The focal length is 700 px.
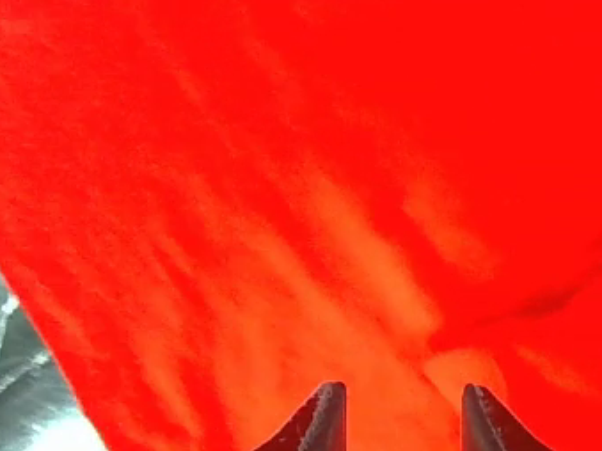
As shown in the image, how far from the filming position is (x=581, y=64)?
7.13 inches

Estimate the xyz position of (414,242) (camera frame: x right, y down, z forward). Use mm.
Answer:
(35, 5, 214)

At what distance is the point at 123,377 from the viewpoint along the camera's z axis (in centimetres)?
26.9

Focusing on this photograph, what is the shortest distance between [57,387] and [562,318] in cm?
19.6

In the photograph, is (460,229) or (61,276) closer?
(460,229)

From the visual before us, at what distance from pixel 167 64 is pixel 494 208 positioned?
0.355ft

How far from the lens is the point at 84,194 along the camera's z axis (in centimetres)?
25.2

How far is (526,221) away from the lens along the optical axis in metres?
0.199

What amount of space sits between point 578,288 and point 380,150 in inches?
2.84

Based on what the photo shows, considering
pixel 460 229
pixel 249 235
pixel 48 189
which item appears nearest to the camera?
pixel 460 229

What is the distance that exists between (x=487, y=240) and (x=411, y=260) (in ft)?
0.082

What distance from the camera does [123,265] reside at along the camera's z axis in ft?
0.840

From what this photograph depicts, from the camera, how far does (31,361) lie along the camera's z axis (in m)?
0.286

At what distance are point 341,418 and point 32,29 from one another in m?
0.173

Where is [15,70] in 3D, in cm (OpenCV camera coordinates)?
(-9.1, -4.9, 24.9)

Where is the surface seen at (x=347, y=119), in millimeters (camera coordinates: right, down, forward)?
(14, -31, 210)

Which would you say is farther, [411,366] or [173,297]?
[173,297]

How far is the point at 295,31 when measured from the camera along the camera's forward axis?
0.208 m

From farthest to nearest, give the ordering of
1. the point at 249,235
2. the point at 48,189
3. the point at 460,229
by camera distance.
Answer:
1. the point at 48,189
2. the point at 249,235
3. the point at 460,229

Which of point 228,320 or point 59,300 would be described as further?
point 59,300

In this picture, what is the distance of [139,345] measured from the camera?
0.863ft

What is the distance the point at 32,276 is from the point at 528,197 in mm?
181

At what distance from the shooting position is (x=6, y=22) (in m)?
0.246
